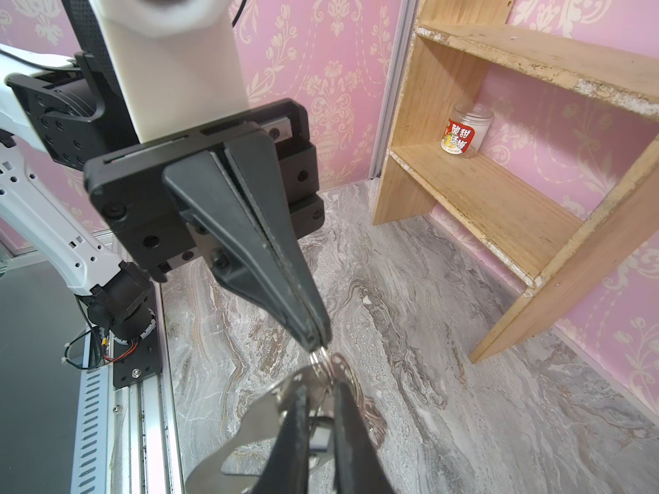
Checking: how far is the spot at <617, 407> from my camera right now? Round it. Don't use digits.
Fifty centimetres
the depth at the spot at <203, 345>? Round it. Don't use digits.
Fifty-one centimetres
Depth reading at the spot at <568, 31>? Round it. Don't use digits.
Forty-seven centimetres
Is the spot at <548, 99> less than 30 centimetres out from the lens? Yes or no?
No
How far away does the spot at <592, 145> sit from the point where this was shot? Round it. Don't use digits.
Forty-nine centimetres
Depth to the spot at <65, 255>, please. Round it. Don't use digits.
Thirty-six centimetres
